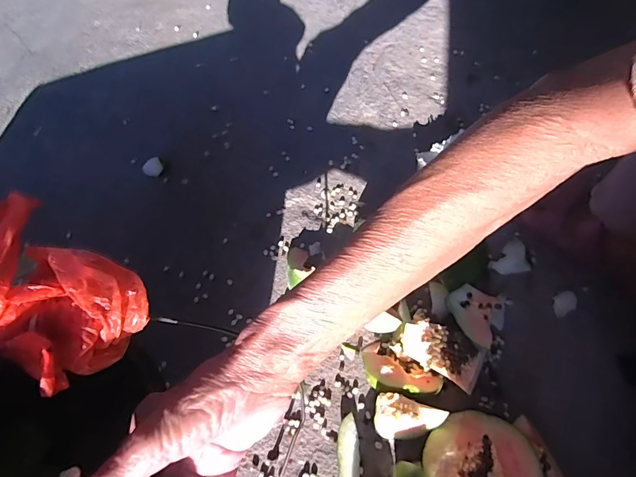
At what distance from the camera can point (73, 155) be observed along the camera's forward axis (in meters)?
0.568

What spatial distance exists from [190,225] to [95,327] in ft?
1.044

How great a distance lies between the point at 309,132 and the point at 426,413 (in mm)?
412

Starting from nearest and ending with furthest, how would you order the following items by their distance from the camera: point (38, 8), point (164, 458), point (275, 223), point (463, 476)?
point (164, 458), point (463, 476), point (275, 223), point (38, 8)

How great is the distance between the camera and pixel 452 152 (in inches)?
8.22

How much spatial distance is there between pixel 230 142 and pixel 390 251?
43.3 centimetres

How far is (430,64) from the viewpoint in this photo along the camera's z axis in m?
0.641

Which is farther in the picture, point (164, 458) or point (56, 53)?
point (56, 53)

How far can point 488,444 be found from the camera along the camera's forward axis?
0.380 meters

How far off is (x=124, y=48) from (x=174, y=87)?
0.452 feet

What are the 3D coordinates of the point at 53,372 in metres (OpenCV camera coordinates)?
(-0.132, 0.067, 0.194)

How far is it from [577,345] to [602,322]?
1.51 inches

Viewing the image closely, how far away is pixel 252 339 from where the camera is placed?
202 mm

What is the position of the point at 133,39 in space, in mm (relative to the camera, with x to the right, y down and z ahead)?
(-320, -346, 678)

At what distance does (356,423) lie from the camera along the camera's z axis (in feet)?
1.375

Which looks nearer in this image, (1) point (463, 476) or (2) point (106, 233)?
(1) point (463, 476)

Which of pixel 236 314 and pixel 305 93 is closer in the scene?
pixel 236 314

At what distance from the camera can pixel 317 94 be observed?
63.4 centimetres

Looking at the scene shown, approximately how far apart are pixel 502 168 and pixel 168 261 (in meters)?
0.425

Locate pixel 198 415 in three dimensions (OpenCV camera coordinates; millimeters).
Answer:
(-57, 85, 188)

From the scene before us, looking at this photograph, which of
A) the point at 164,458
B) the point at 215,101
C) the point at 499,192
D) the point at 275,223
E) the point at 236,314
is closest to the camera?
the point at 164,458

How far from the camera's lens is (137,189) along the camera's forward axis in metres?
0.550

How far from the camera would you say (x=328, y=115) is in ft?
2.002
